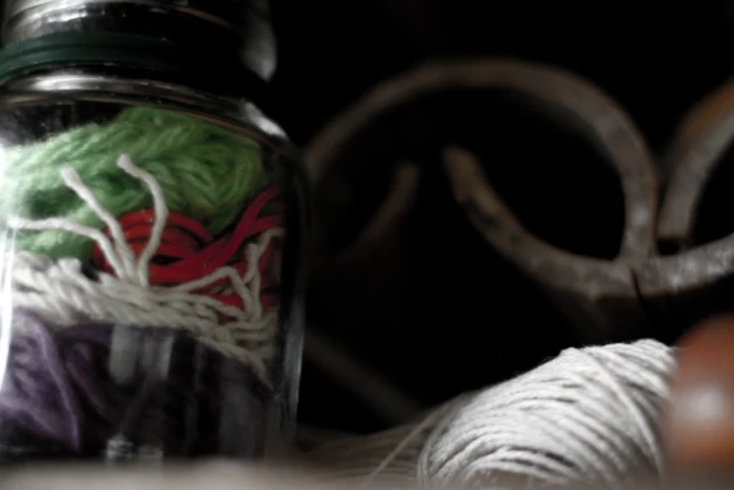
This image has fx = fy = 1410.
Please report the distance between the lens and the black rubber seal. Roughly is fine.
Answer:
About 39 cm
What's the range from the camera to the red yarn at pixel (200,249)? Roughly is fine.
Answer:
About 37 cm
